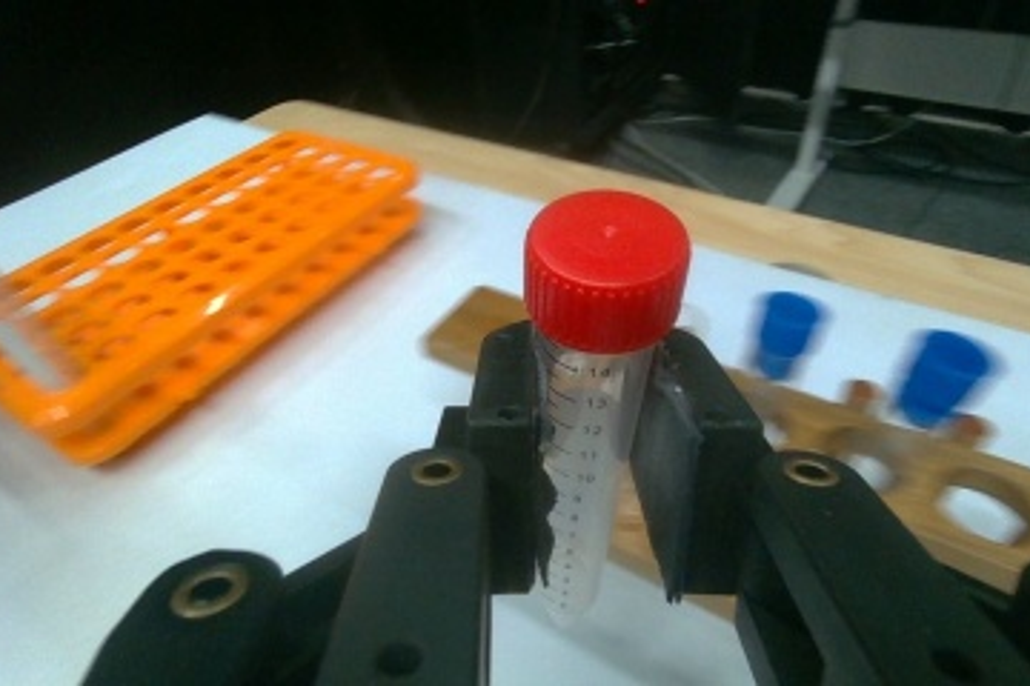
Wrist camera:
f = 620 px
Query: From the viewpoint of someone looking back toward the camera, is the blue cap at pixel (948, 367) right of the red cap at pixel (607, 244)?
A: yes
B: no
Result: B
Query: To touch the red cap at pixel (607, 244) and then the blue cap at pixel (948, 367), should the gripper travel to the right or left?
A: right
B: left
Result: A
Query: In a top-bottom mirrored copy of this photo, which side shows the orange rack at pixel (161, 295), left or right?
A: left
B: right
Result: A
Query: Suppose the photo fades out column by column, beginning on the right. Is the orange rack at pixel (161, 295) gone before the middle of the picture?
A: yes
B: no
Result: B
